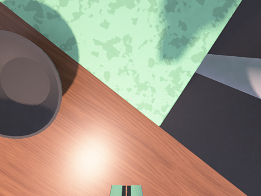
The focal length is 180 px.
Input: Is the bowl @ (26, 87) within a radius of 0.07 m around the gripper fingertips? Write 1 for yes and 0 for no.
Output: 0
